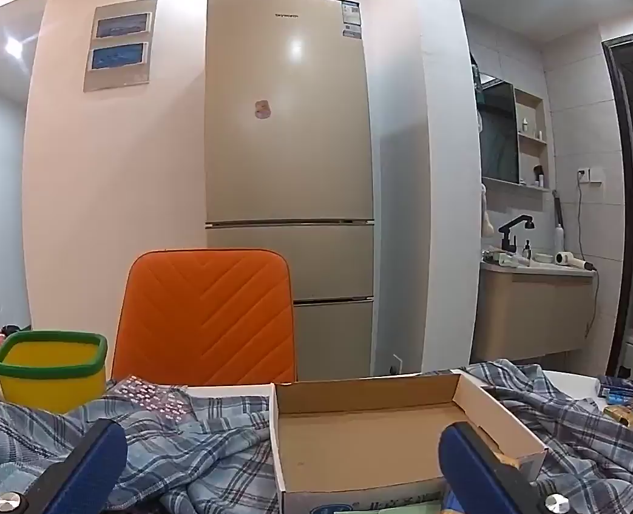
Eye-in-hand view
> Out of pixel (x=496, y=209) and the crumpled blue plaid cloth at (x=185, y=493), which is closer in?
crumpled blue plaid cloth at (x=185, y=493)
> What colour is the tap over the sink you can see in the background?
The tap is black.
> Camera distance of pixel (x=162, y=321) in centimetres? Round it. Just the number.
68
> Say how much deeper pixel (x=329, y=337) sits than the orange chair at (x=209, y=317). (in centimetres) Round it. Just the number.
48
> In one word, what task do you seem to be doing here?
Packing
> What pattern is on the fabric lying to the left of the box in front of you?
The fabric has a plaid pattern.
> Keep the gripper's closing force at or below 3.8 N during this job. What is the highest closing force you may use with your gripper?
3.8 N
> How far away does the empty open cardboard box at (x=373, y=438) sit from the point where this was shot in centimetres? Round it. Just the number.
35
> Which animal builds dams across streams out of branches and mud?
The beaver
